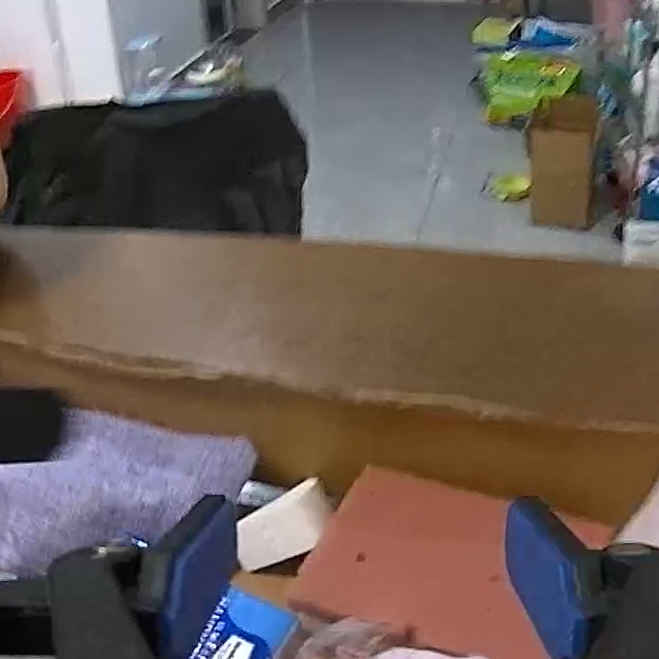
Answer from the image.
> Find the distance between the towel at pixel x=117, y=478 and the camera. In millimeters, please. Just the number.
296
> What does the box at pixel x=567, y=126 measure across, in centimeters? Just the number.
16.8
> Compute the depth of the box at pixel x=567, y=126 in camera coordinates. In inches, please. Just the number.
76.4
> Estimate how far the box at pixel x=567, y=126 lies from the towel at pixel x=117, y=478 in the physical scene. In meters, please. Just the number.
1.846
